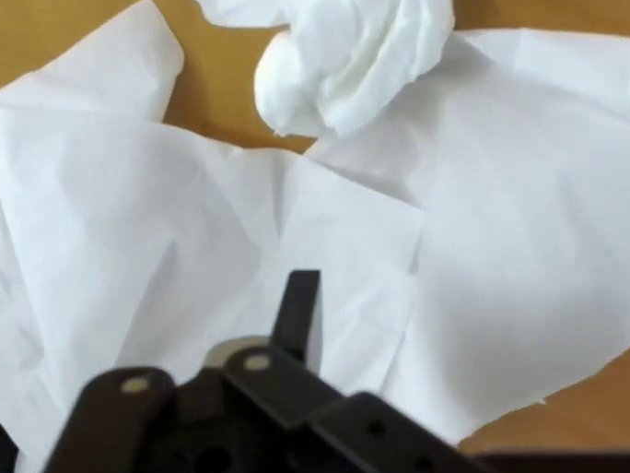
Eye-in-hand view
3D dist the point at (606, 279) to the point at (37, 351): 175 millimetres
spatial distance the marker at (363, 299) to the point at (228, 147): Marker not found
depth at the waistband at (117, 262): Waistband not visible
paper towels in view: Yes
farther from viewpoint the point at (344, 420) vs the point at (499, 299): The point at (499, 299)
